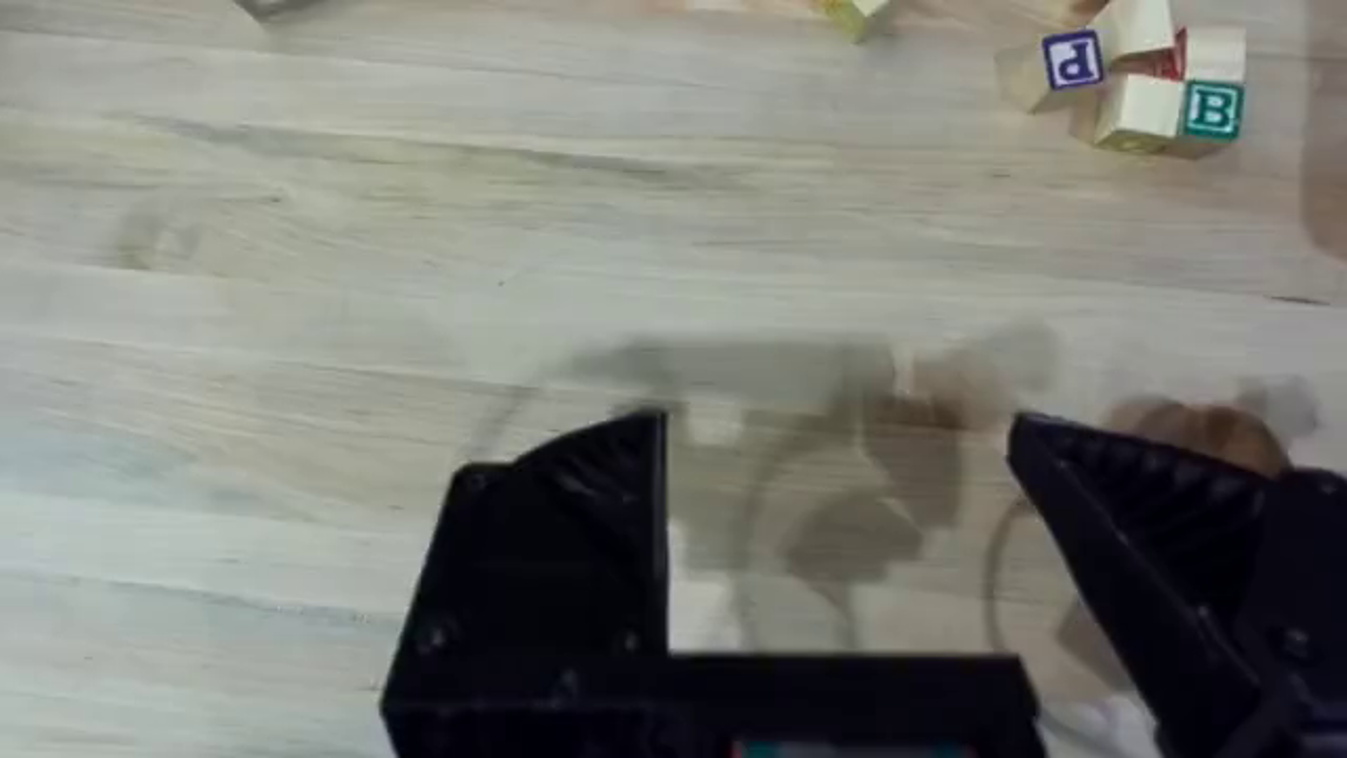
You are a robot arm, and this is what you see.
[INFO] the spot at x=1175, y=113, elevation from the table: 30 millimeters
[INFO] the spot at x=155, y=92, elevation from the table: 0 millimeters
